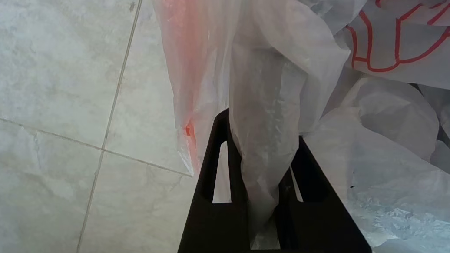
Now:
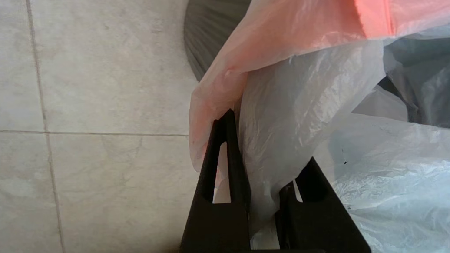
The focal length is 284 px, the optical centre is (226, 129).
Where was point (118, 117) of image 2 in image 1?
[168, 153]
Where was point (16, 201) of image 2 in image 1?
[54, 200]
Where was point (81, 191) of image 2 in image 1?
[112, 207]
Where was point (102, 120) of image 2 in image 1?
[153, 152]
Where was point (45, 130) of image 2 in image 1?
[102, 147]
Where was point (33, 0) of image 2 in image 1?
[134, 43]
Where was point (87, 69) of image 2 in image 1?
[156, 107]
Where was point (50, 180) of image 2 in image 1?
[89, 190]
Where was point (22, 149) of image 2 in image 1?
[78, 158]
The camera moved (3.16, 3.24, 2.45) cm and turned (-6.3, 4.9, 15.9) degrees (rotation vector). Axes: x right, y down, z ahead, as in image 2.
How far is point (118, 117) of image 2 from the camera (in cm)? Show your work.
Same point in image 1: (168, 153)
Lens distortion: small
With the camera's turn undone = (168, 153) rotated by (6.3, -4.9, -15.9) degrees = (148, 141)
Parallax in x = 148 − 118 = 30 px
Pixels from centre = 148 − 226 = -78 px
Depth = (focal length × move right − pixels from centre × move ahead) ÷ parallax = (284 × 3.16 − (-78) × 2.45) ÷ 30 = (897.44 − (-191.1)) ÷ 30 = 1088.54 ÷ 30 = 36.3 cm
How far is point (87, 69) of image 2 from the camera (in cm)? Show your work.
Same point in image 1: (156, 107)
Lens distortion: small
With the camera's turn undone = (156, 107) rotated by (6.3, -4.9, -15.9) degrees = (121, 99)
Parallax in x = 121 − 87 = 34 px
Pixels from centre = 121 − 226 = -105 px
Depth = (focal length × move right − pixels from centre × move ahead) ÷ parallax = (284 × 3.16 − (-105) × 2.45) ÷ 34 = (897.44 − (-257.25)) ÷ 34 = 1154.69 ÷ 34 = 34.0 cm
